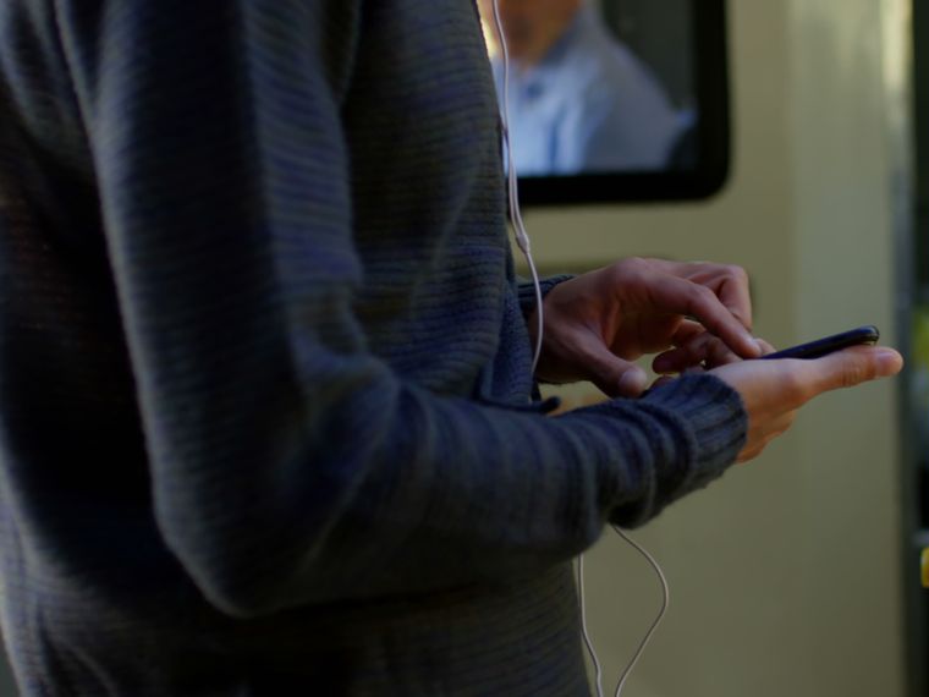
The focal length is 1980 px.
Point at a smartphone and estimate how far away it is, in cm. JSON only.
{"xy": [829, 344], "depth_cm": 149.3}
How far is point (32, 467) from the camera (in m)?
1.266
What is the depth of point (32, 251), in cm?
126.0
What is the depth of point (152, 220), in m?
1.153
